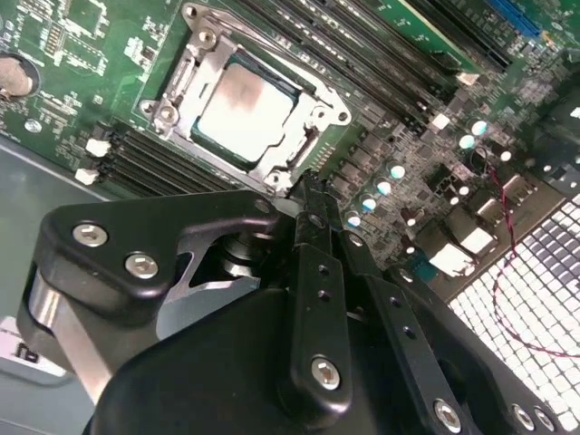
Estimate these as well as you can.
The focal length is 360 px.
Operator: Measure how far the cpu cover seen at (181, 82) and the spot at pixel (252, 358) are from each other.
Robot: The vector from the cpu cover seen at (181, 82) to the spot at pixel (252, 358) has a length of 163mm.
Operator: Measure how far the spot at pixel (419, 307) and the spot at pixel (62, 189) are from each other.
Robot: The vector from the spot at pixel (419, 307) to the spot at pixel (62, 189) has a length of 207mm.
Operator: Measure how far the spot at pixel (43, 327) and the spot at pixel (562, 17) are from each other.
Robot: The vector from the spot at pixel (43, 327) to the spot at pixel (562, 17) has a length of 229mm.
